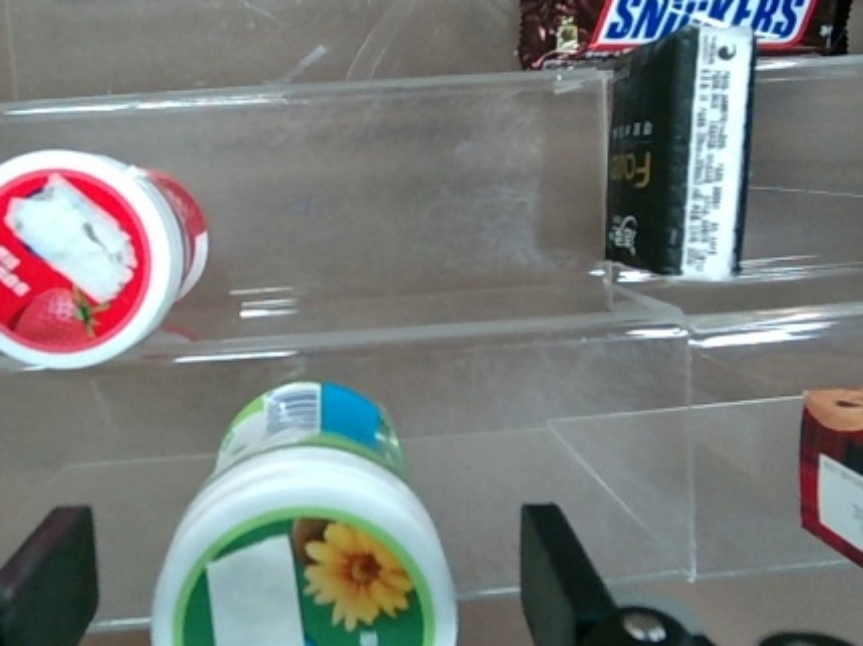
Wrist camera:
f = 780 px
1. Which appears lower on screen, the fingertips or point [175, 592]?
Point [175, 592] is lower in the 2D image.
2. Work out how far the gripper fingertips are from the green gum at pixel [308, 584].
Distance is 2.2 centimetres.
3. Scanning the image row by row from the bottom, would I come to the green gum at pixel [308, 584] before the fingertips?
Yes.
